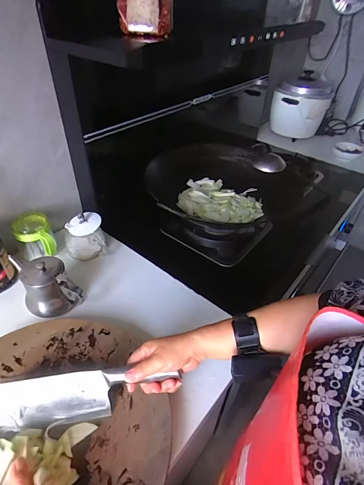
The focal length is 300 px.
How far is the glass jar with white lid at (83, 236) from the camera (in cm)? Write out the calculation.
Opposite edges: (86, 211), (86, 260)
Actual size ~ 12.4 cm
Size in pixels = 260 - 211 = 49 px
Depth = focal length * actual size / size in pixels = 300 * 12.4 / 49 = 75.9 cm
